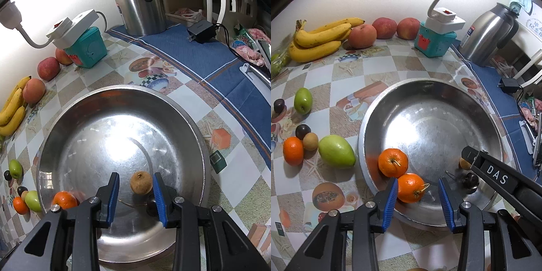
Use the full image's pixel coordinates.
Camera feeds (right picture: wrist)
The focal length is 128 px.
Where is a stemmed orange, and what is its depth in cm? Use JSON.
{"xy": [410, 187], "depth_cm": 13.7}
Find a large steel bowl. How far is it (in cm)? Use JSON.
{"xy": [427, 82], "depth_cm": 19.7}
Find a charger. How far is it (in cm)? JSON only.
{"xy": [509, 84], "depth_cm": 30.7}
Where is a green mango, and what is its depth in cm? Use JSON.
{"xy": [336, 151], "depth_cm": 12.5}
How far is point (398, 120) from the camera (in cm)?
19.3
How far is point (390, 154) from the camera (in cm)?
14.8
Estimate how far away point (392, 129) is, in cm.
18.6
